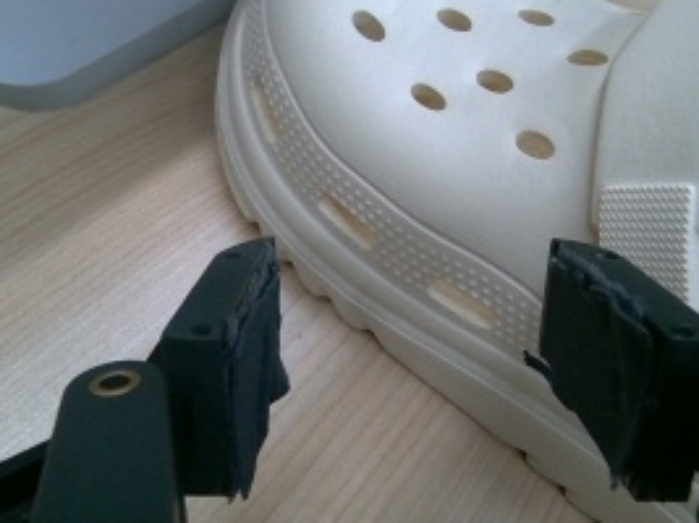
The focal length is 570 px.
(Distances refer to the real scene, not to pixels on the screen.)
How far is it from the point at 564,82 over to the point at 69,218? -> 0.141 m.
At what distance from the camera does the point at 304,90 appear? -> 0.143 m.
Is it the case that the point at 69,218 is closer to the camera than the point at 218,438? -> No.
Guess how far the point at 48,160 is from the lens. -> 0.175 m.
